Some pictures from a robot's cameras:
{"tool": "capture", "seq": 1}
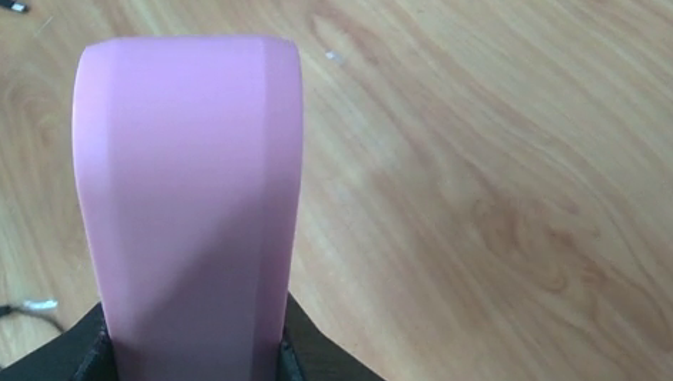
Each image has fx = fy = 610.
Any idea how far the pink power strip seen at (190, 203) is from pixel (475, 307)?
195 mm.
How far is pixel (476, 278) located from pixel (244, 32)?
176 mm.
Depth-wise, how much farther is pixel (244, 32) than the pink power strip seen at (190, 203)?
248 mm.
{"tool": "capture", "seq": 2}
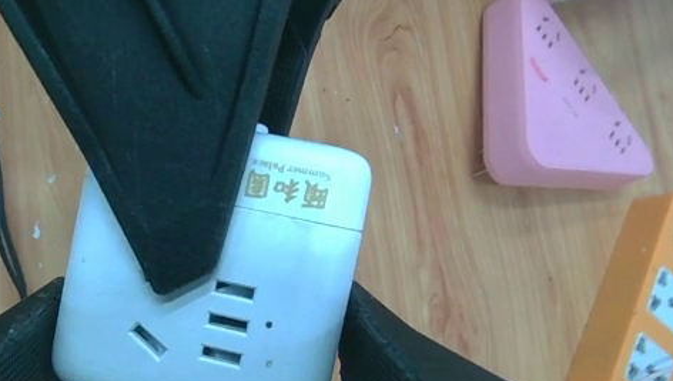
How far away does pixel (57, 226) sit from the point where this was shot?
271 mm.
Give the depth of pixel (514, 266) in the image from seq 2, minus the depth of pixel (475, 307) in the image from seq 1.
154 mm.
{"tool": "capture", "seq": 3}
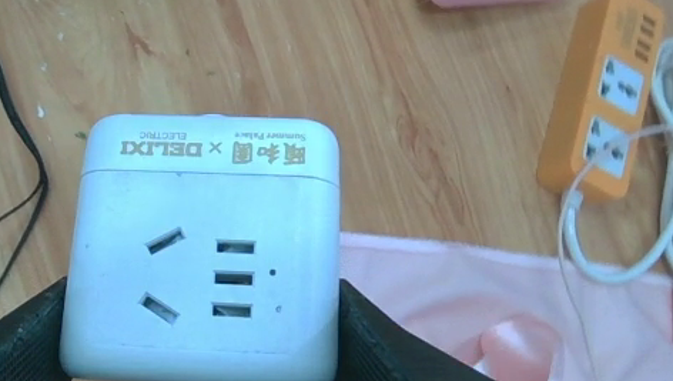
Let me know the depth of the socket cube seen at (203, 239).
119 mm.
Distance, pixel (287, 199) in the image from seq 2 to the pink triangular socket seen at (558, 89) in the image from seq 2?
330 mm.
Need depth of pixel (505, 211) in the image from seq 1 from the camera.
259 mm.
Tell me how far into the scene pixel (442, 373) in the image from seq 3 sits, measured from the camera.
92 mm.
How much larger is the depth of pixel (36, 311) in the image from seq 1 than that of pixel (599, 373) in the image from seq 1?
133 mm.
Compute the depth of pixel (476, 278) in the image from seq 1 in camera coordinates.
259 mm.
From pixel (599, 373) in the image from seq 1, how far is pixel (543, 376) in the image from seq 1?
18 mm.
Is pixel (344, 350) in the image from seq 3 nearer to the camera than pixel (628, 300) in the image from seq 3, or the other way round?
Pixel (344, 350) in the image from seq 3.
